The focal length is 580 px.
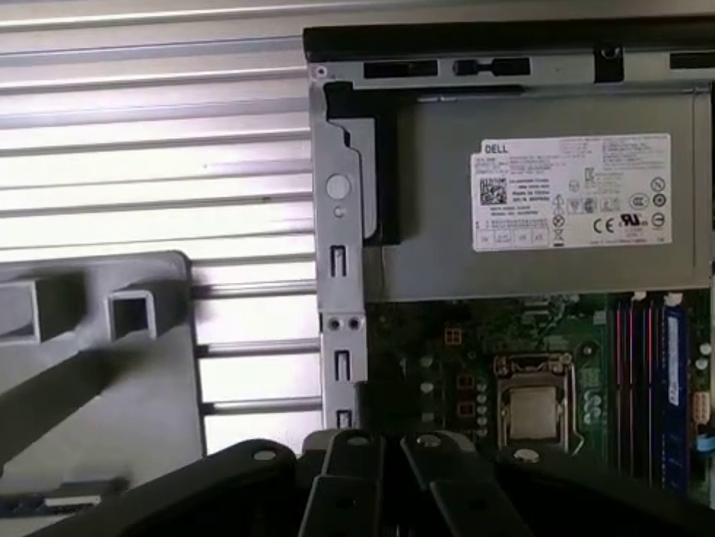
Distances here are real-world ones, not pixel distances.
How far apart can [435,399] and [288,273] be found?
0.125 metres

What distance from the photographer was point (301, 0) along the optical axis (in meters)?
0.360

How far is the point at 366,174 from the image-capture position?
0.677ft

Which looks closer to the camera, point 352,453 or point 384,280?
point 352,453

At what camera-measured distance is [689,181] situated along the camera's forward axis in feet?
0.739

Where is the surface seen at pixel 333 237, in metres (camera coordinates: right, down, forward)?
(-0.009, -0.011, 0.207)

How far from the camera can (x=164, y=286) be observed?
363 millimetres

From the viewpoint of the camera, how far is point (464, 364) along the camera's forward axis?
0.374 meters

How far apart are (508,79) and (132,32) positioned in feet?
0.864

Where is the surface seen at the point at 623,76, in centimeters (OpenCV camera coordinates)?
(9.8, -7.0, 21.1)

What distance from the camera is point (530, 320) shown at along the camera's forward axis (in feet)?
1.224

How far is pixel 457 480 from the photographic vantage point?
0.333ft

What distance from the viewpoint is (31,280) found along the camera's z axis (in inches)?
13.07

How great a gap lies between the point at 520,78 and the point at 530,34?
0.015 m

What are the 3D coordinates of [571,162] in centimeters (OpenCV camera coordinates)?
(8.2, -4.1, 22.3)

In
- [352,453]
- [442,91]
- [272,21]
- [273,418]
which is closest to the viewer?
[352,453]

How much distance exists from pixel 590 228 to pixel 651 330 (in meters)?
0.178

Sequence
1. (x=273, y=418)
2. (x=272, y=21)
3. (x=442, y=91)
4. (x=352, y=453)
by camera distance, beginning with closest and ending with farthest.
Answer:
(x=352, y=453) < (x=442, y=91) < (x=272, y=21) < (x=273, y=418)

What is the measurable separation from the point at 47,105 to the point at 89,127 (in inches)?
1.23

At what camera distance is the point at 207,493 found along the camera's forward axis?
0.320ft

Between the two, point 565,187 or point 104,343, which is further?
point 104,343

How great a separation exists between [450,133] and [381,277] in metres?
0.061

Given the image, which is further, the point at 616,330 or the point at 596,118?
the point at 616,330
